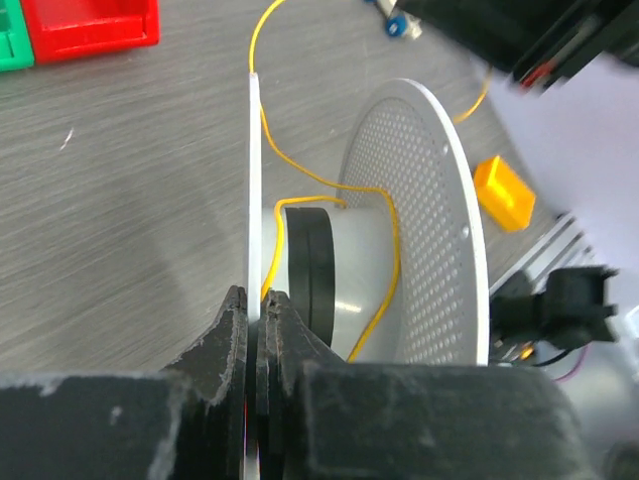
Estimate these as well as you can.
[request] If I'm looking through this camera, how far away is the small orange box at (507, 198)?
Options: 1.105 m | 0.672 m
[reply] 0.672 m
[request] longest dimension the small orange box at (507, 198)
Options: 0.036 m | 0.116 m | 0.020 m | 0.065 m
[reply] 0.116 m
